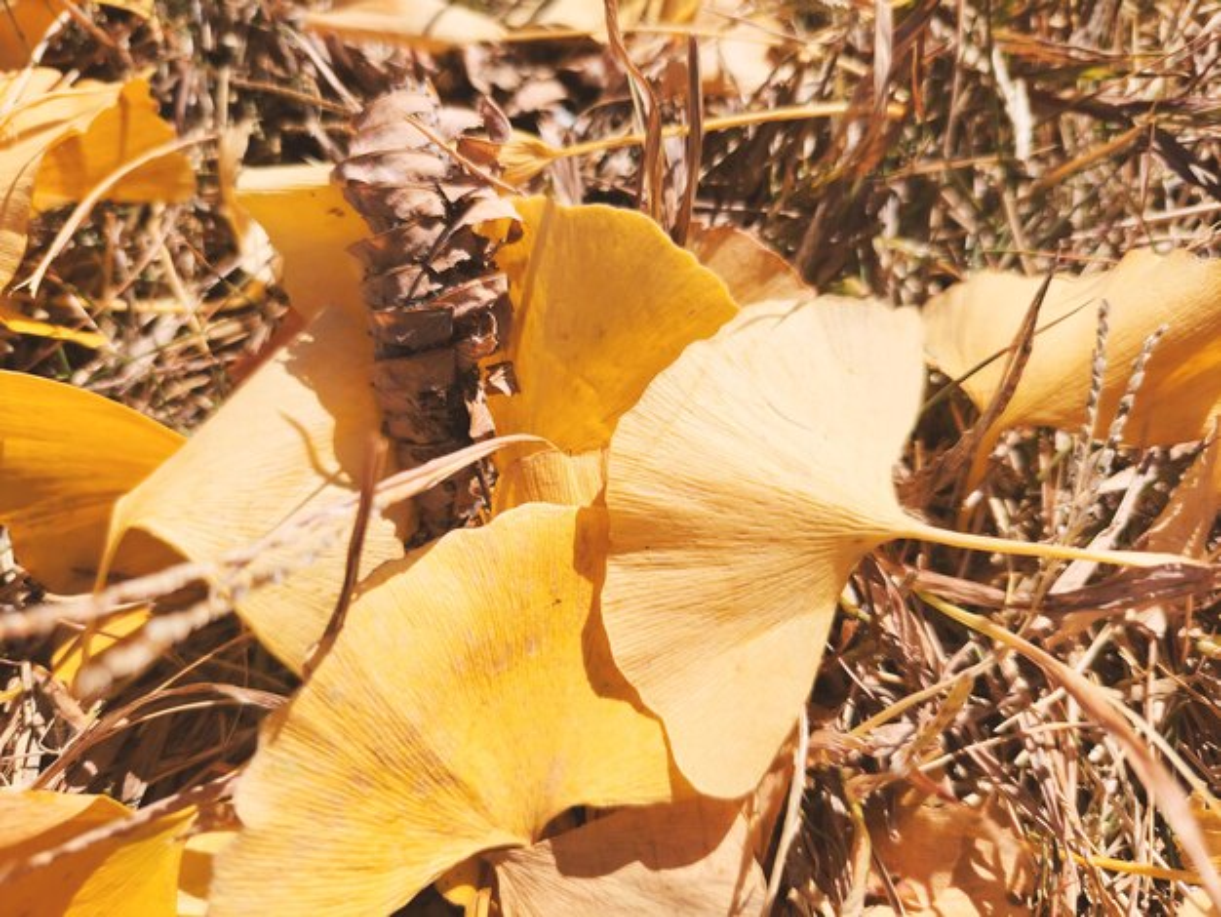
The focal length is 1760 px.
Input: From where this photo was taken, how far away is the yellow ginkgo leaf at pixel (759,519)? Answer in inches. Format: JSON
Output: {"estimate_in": 9.3}
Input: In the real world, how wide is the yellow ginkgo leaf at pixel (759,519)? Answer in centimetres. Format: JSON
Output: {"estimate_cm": 6.6}
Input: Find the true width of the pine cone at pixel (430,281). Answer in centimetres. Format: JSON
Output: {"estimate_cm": 1.9}
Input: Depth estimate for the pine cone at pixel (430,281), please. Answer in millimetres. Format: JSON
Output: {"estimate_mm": 240}
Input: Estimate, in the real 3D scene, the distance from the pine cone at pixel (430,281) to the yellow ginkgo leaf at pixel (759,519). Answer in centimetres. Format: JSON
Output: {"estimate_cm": 5.5}
